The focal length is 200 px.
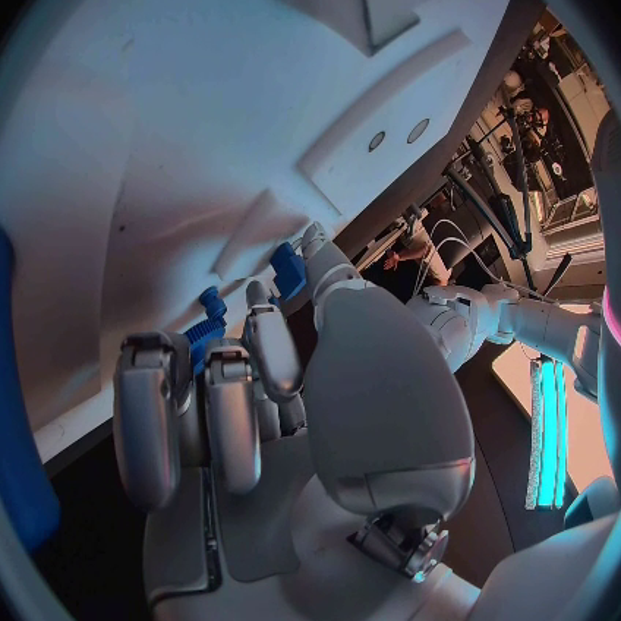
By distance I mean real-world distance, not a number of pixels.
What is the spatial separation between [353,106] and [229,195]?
67mm

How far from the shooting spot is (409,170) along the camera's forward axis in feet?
0.774

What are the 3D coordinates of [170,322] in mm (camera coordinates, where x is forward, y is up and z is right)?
(112, -6, -94)

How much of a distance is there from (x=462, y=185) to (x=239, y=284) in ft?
2.149

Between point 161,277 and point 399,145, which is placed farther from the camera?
point 399,145

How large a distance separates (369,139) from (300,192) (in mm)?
47

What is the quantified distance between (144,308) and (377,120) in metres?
0.142

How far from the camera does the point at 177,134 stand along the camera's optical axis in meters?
0.040

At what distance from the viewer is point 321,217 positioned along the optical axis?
0.512ft

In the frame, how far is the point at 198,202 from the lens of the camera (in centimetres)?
6.5

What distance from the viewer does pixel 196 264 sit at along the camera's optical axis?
9.3 centimetres

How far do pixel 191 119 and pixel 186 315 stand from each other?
0.363ft

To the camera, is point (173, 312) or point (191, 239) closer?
point (191, 239)

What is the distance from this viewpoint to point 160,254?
6.7 centimetres

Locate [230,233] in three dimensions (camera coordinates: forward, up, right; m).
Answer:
(0.095, 0.032, -0.042)

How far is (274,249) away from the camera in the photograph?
5.24 inches

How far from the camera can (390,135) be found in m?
0.100

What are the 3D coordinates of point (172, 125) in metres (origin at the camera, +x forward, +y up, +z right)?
(0.036, 0.040, -0.037)

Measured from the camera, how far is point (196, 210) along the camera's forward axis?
0.067 m

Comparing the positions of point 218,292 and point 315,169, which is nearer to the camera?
point 315,169

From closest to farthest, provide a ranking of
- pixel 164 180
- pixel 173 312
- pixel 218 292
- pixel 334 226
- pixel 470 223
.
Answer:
pixel 164 180 < pixel 173 312 < pixel 218 292 < pixel 334 226 < pixel 470 223

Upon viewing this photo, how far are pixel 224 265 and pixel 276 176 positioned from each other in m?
0.049

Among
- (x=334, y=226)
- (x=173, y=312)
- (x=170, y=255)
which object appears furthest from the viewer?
(x=334, y=226)
